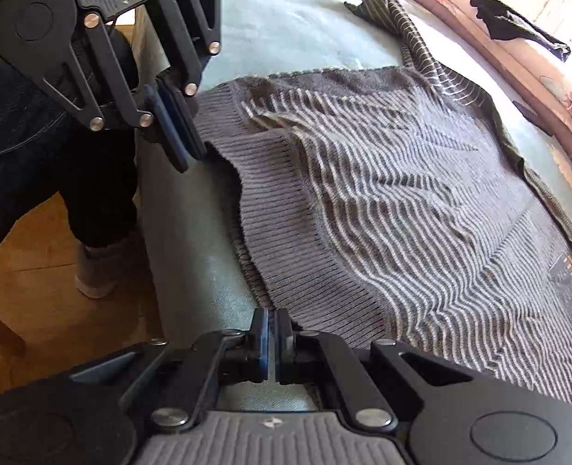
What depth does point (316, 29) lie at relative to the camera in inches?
18.31

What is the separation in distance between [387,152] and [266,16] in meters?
0.312

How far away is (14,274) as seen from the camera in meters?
0.544

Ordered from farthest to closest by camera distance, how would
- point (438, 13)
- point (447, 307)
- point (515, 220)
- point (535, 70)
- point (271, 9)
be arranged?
1. point (438, 13)
2. point (535, 70)
3. point (271, 9)
4. point (515, 220)
5. point (447, 307)

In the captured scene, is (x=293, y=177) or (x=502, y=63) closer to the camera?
(x=293, y=177)

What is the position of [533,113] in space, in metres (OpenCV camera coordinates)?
(0.715, -0.342, 0.760)

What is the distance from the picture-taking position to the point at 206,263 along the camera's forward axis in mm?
205

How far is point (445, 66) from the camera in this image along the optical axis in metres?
0.579

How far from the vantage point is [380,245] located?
25.1 cm

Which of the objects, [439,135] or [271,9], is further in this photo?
[271,9]

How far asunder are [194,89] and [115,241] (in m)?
0.469

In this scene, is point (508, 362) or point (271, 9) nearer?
point (508, 362)

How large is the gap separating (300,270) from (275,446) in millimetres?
171

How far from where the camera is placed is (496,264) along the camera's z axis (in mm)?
294

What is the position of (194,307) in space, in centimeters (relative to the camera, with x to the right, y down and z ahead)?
(-5.3, 4.4, 19.3)

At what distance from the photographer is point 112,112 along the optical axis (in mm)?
153

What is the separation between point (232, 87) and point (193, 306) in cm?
19.9

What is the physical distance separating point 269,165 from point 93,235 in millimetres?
421

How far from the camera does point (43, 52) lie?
10.8 centimetres

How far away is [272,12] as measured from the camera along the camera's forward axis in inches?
18.13

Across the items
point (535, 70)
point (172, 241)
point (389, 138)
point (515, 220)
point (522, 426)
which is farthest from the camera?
point (535, 70)

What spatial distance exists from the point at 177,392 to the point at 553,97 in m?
1.174

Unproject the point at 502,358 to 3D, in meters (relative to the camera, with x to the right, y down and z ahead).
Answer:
(0.183, 0.104, 0.233)
